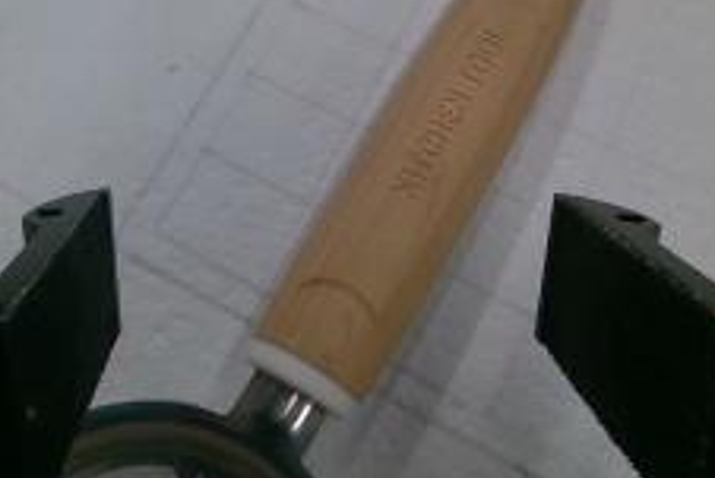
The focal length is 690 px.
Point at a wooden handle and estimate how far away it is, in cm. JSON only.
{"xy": [387, 232], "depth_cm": 11.4}
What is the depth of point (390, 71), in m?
0.14
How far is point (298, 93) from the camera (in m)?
0.14
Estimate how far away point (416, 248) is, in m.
0.11
